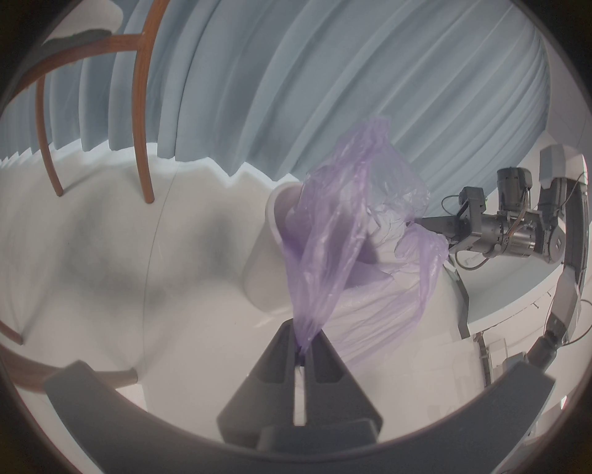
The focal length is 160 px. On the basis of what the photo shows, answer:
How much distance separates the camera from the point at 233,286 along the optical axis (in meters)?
0.359

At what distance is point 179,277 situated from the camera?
303 mm

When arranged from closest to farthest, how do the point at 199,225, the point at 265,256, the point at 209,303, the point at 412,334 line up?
the point at 265,256 → the point at 209,303 → the point at 199,225 → the point at 412,334

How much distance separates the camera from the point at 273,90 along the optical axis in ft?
1.243

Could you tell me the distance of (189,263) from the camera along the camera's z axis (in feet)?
1.085

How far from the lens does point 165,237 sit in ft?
1.076

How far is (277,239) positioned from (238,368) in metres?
0.294

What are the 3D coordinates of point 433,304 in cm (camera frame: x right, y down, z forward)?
(94.2, 45.8, 83.1)

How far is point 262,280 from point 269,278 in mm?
29

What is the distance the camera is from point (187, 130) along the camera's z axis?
0.366 meters

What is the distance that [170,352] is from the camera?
0.213m

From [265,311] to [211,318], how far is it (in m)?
0.127

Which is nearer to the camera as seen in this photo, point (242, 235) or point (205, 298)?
point (205, 298)

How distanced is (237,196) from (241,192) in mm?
23

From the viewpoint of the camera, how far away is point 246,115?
0.383 m

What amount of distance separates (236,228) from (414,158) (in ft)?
2.860

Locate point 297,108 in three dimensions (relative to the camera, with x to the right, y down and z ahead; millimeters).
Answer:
(2, -420, 429)

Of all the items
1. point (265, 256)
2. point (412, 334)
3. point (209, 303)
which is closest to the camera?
point (265, 256)

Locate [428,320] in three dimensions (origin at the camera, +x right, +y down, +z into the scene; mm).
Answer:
(768, 484, 699)

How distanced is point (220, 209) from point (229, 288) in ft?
0.800

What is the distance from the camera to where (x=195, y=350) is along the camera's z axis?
0.241 meters

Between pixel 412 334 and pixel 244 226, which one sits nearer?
pixel 244 226

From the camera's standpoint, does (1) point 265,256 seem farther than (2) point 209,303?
No
